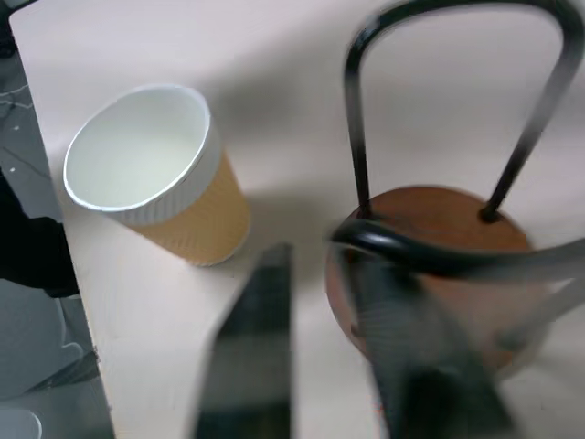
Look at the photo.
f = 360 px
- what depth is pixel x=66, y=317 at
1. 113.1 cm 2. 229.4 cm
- 1
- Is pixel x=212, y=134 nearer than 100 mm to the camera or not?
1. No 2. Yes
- 1
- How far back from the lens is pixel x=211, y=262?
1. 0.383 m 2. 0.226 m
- 2
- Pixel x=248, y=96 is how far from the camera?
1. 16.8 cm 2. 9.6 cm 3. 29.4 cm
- 3
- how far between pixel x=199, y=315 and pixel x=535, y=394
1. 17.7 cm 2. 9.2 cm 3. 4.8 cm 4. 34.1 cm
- 1
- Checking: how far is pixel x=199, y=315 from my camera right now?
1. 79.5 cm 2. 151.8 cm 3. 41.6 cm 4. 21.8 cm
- 4
